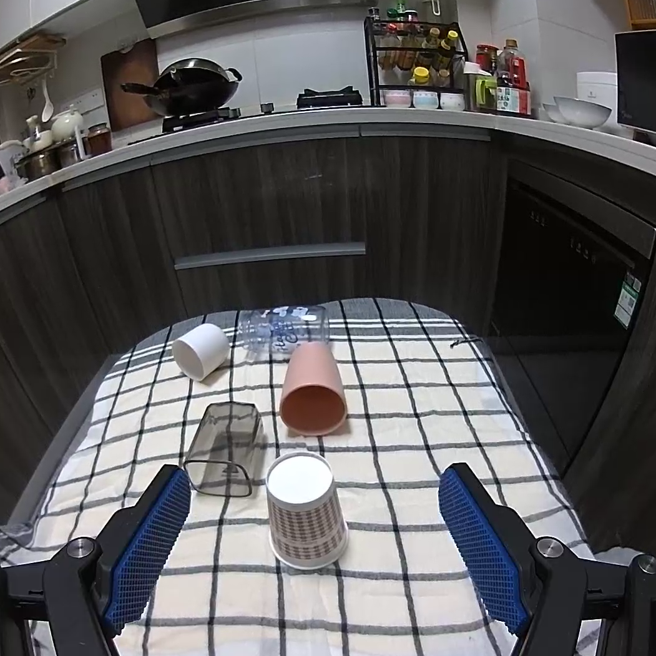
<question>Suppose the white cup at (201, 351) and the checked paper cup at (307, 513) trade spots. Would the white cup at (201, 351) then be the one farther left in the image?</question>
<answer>no</answer>
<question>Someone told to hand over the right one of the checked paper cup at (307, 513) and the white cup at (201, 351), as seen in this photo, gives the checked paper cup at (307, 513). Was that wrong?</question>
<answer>no</answer>
